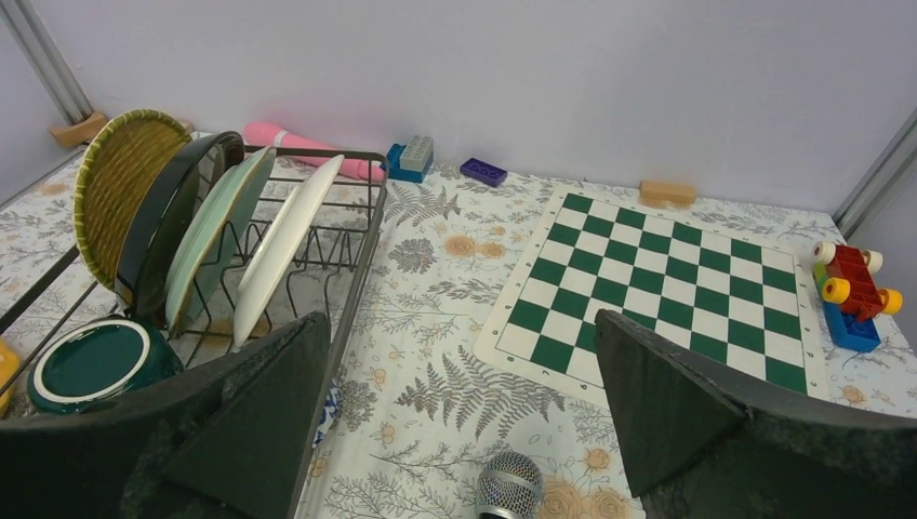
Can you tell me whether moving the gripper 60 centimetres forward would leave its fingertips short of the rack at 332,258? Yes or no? no
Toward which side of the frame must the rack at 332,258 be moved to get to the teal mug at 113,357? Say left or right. left
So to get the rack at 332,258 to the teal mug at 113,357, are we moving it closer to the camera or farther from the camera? closer
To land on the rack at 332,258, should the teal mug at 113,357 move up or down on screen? up
